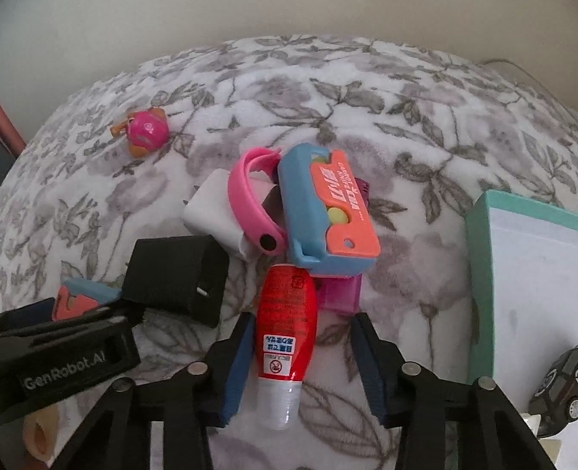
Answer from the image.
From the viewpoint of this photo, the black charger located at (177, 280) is 12 centimeters away.
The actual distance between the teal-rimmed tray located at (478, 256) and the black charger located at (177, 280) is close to 15 centimeters.
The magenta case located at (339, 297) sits 12 centimeters from the camera.
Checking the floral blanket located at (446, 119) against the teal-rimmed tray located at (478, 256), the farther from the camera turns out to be the floral blanket.
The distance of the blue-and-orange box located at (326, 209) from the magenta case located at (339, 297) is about 4 centimeters.
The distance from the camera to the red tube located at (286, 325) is 11 centimeters.
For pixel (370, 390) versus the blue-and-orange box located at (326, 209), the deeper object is the blue-and-orange box located at (326, 209).
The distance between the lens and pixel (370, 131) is 17 centimeters.
